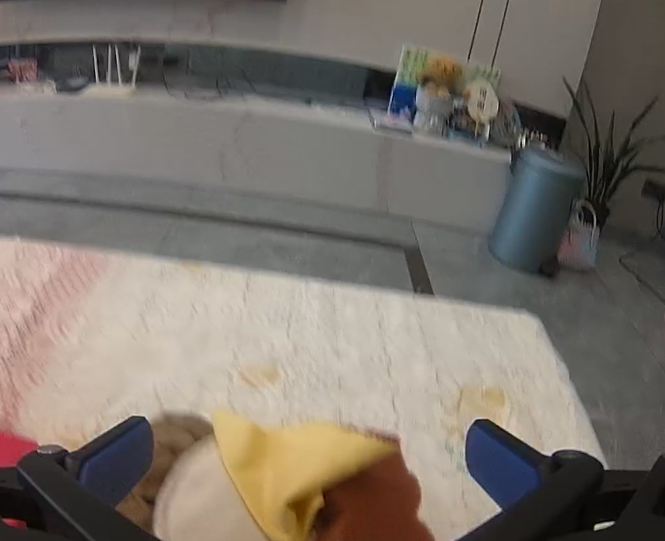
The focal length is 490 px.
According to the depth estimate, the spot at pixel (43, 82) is 1.59 m from the camera.
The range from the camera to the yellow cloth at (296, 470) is 0.24 m.
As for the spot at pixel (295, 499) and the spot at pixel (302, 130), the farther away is the spot at pixel (302, 130).
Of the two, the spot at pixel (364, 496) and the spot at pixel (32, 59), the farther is the spot at pixel (32, 59).
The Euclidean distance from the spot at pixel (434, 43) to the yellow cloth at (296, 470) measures 1.72 m.
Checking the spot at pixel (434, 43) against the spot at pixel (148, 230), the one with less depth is the spot at pixel (148, 230).
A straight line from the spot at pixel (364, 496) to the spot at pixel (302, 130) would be 1.44 m long.
